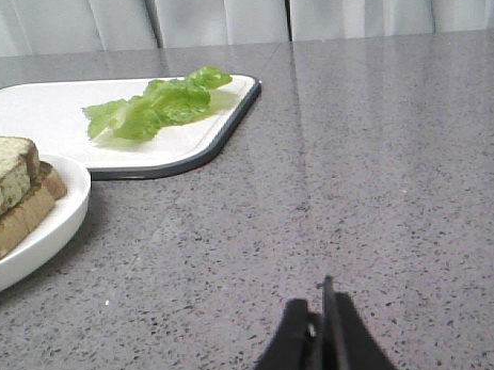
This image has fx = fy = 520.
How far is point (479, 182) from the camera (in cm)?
33.6
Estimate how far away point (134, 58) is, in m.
0.736
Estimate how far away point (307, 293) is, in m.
0.251
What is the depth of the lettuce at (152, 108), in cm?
45.9
